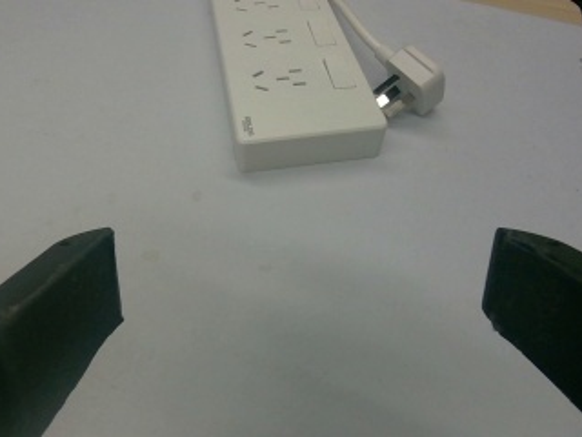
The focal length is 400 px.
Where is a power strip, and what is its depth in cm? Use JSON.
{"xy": [308, 117], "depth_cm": 22.5}
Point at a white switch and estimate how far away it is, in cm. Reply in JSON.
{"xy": [319, 22], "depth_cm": 27.6}
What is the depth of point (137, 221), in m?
0.21
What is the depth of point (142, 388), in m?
0.17
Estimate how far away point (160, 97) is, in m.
0.27
